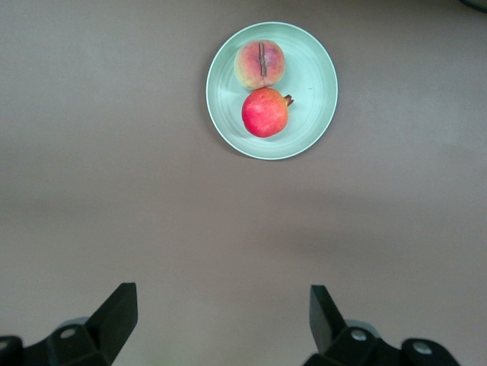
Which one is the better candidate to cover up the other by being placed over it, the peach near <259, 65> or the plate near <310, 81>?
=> the plate
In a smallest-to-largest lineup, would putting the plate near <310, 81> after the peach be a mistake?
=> no
